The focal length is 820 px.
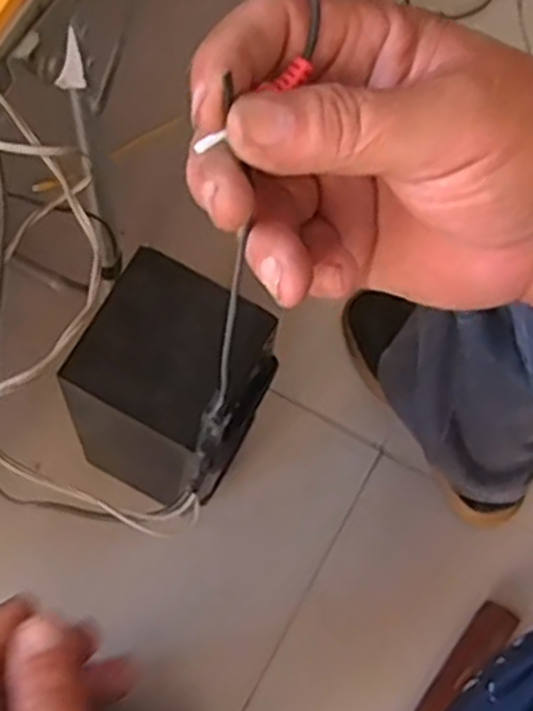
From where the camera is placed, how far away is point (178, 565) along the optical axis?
82.2 cm

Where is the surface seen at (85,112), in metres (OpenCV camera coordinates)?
(-0.117, -0.154, 0.530)

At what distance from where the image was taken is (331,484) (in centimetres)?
82.1

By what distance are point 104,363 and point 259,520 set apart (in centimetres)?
33.1

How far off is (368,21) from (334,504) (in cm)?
62.9

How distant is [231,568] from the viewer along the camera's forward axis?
2.718 feet

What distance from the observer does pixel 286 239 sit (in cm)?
23.5

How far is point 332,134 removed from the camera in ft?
0.73

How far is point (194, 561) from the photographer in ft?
2.71

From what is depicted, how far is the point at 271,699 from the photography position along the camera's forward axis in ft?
2.67

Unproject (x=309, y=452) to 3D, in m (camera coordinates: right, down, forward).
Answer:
(0.041, 0.100, 0.826)

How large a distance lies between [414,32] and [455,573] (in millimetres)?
677

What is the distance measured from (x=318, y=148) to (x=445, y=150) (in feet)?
0.11

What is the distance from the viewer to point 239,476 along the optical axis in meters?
0.83

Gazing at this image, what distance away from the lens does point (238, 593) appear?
826mm

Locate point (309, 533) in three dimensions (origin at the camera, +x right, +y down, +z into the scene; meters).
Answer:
(0.042, 0.184, 0.830)

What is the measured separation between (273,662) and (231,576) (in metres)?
0.10
